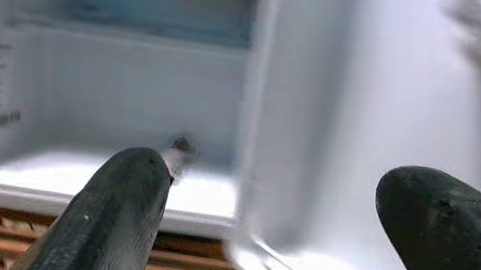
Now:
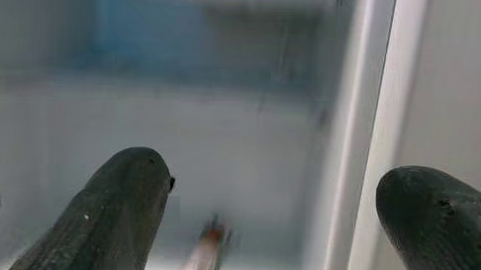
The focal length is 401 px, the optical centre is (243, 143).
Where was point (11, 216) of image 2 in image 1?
[26, 125]
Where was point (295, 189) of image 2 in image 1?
[241, 116]
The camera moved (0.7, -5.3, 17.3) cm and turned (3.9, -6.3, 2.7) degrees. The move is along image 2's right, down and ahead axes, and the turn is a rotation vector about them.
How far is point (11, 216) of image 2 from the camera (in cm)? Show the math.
Same point in image 1: (26, 125)
Lens distortion: small
Without the rotation = (26, 125) rotated by (-3.9, 6.3, -2.7) degrees = (80, 161)
Disparity in x = 80 - 11 = 69 px
Pixels from centre = 80 - 243 = -163 px
Depth = (focal length · move right - pixels from centre · move ahead) / disparity = (401 · 0.7 - (-163) · 17.3) / 69 = (280.7 - (-2819.9)) / 69 = 3100.6 / 69 = 44.9 cm
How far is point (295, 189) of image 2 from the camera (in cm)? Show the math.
Same point in image 1: (241, 116)
Lens distortion: small
Without the rotation = (241, 116) rotated by (-3.9, 6.3, -2.7) degrees = (285, 142)
Disparity in y = 142 - 189 = -47 px
Pixels from centre = 142 - 143 = -1 px
Depth = (focal length · move down - pixels from centre · move ahead) / disparity = (401 · (-5.3) - (-1) · 17.3) / (-47) = (-2125.3 - (-17.3)) / (-47) = -2108 / (-47) = 44.9 cm
